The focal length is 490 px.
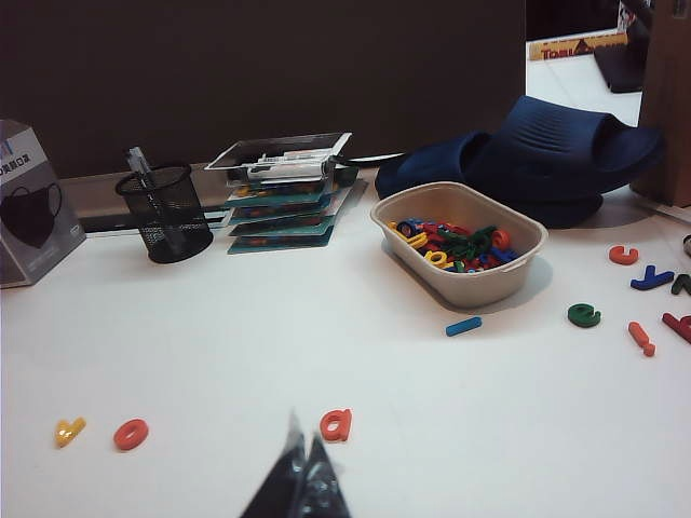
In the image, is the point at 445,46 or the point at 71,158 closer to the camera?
the point at 445,46

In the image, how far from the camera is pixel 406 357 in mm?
398

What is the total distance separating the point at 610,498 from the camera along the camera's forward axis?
0.28m

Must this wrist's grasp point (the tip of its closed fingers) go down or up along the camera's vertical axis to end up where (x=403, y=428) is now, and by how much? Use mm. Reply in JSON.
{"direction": "down", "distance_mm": 82}

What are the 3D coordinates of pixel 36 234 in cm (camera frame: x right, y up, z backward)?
(-40.9, 3.0, -64.0)

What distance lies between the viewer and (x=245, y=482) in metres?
0.33

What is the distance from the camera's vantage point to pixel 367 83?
674 millimetres

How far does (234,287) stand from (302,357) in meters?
0.15

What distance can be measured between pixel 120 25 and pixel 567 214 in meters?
0.62

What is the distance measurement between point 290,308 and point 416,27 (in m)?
0.39

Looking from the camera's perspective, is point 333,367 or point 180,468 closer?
point 180,468

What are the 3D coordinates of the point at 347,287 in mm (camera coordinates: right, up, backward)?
(-5, -31, -498)

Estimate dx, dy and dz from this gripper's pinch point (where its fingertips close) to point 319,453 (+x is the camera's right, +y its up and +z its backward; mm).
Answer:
(-13, -96, -239)

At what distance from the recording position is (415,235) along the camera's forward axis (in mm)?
526

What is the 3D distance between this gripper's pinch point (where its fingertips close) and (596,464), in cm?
26.6

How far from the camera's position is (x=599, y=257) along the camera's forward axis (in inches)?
18.37

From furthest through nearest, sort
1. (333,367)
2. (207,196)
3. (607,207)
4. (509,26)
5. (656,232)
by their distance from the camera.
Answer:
(207,196) > (509,26) > (607,207) > (656,232) > (333,367)

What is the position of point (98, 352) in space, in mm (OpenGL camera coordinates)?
(-246, -93, -481)

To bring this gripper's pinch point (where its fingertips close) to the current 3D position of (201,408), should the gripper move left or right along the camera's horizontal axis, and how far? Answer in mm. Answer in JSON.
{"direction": "left", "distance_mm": 110}

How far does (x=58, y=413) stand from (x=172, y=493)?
6.18 inches

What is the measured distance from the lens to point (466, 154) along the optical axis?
22.52 inches

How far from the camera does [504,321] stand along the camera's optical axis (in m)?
0.41

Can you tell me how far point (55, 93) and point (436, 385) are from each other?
2.381 ft

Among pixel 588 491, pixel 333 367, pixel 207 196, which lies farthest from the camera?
pixel 207 196

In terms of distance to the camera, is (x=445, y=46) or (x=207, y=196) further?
(x=207, y=196)

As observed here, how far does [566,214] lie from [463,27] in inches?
10.93

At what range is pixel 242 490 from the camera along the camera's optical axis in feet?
1.05
